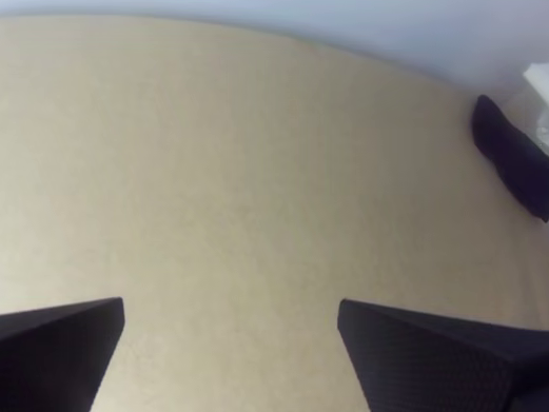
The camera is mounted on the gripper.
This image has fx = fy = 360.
I need to know if the spot at column 203, row 7 is closer than 1300 mm to the camera. yes
Find the distance between the spot at column 297, row 165 and the camera. No need to be exact. 440 mm
how far is the spot at column 297, row 165 from the spot at column 370, row 227 in real life
No need to be exact. 119 mm
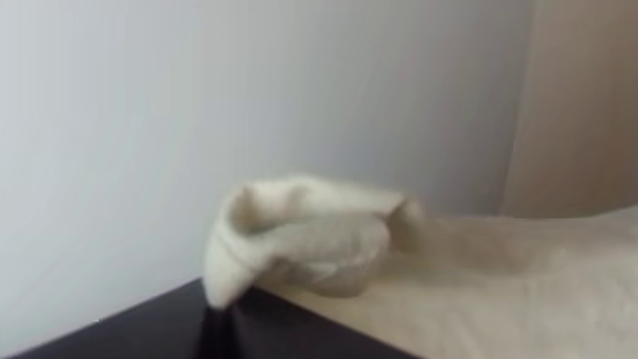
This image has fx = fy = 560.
I need to know if the spot at column 125, row 25 is closer than 1000 mm to the camera. yes
Find the distance between the spot at column 154, row 181 and the camera. No need to be exact. 748 mm
how far is the spot at column 593, row 71 from the spot at column 514, row 94 in real life
No need to be exact. 431 mm
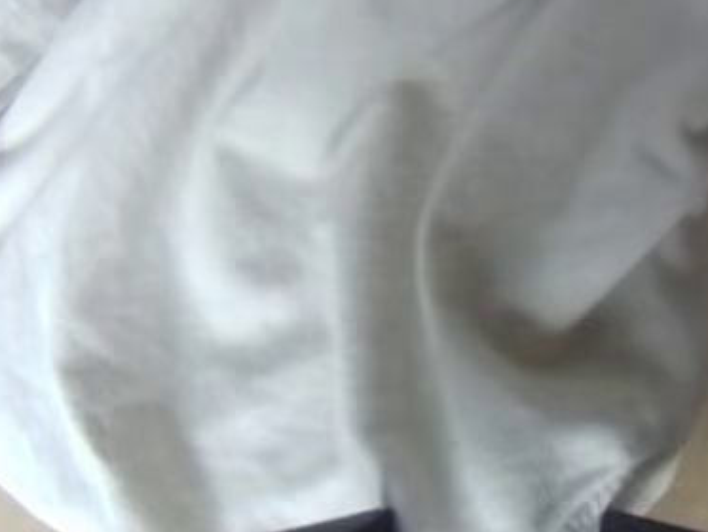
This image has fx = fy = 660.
I need to know if the spot at column 198, row 179 is closer than 60 mm to the camera. no
Find the distance between the spot at column 120, row 128 and the camera. No need to be exact. 148 mm
how far is the spot at column 18, row 371 from the spot at column 291, row 265 in real life
No need to be exact. 78 mm
